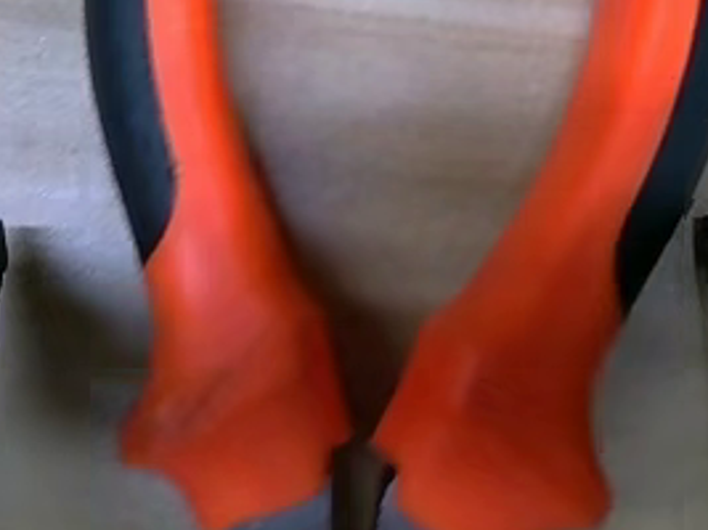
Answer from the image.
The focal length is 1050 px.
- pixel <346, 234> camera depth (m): 0.109
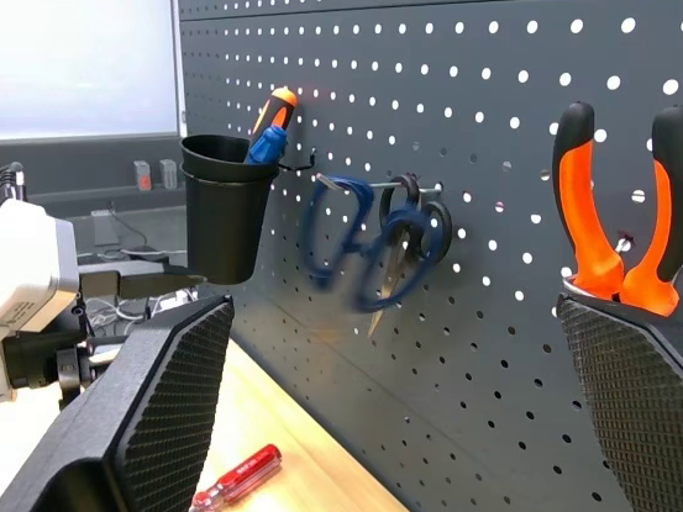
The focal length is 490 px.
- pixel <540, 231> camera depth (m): 0.262
